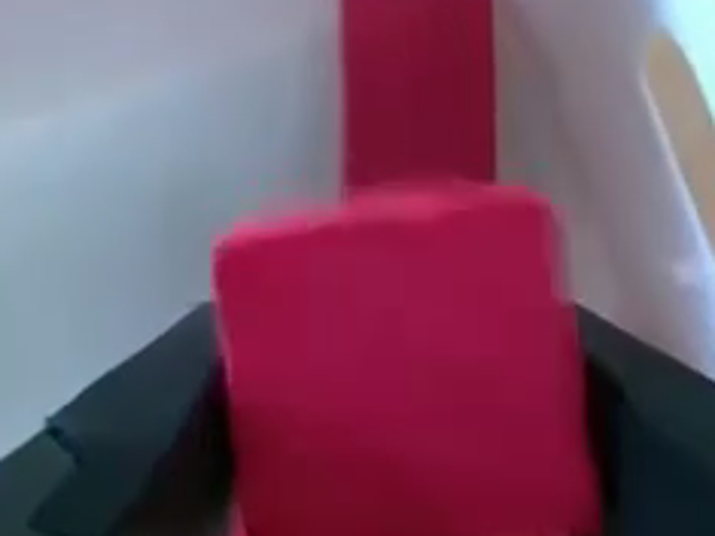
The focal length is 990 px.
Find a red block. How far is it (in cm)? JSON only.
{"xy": [400, 327], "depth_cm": 8.3}
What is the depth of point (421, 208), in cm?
8.5
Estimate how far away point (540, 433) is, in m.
0.083
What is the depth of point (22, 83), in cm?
19.9
